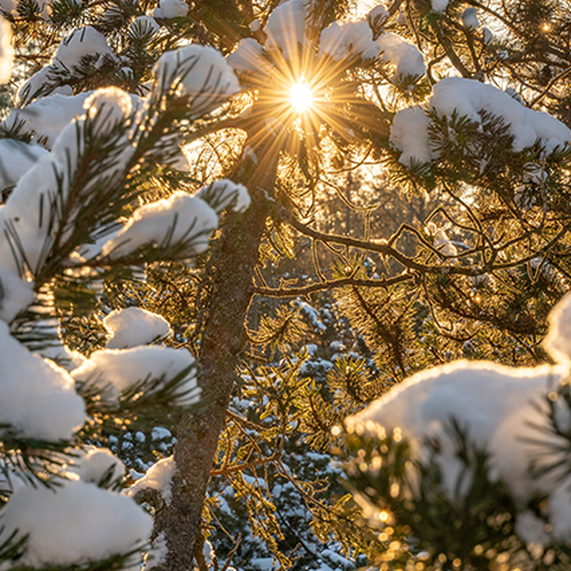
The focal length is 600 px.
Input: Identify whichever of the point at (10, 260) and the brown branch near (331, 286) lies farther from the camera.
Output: brown branch near (331, 286)
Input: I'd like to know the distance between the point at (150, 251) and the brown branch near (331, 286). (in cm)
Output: 157.0
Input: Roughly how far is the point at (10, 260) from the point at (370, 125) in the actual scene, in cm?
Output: 173.2
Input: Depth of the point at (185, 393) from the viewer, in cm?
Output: 117.2
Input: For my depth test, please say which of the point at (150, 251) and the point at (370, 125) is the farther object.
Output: point at (370, 125)
